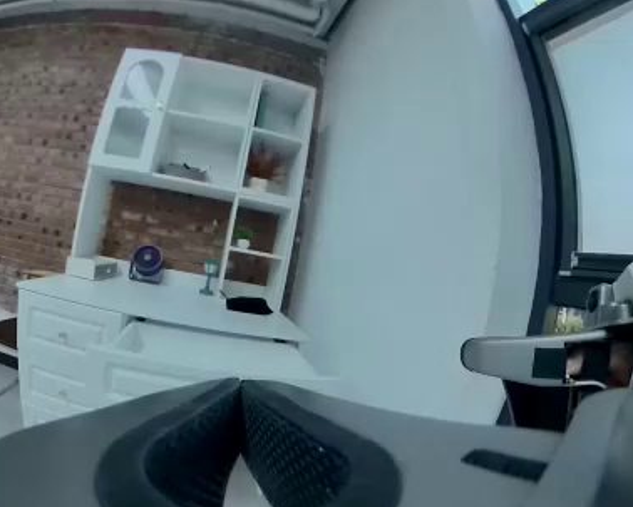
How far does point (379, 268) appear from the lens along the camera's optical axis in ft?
2.960

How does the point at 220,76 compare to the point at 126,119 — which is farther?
the point at 220,76

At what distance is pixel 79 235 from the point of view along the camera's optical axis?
2.568ft

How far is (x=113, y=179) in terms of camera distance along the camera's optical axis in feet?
3.282

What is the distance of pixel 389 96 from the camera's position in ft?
3.220

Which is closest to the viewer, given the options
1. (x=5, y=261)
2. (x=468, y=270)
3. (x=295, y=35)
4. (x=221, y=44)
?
(x=468, y=270)

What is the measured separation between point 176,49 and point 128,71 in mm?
570

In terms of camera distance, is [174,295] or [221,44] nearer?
[174,295]

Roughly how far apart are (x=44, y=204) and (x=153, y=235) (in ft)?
2.317

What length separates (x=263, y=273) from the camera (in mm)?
1455

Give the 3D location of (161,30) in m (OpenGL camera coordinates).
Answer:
(-0.887, 1.501, -1.123)

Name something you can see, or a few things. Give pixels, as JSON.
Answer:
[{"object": "dresser", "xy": [86, 338]}]

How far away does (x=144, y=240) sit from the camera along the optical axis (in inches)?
45.15

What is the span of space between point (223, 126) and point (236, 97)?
0.347 m

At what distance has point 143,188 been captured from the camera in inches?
44.57

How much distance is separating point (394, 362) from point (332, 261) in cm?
56.3

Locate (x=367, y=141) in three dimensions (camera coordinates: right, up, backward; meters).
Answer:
(0.239, 0.486, -1.100)

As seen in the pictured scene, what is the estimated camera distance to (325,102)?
1.587 metres
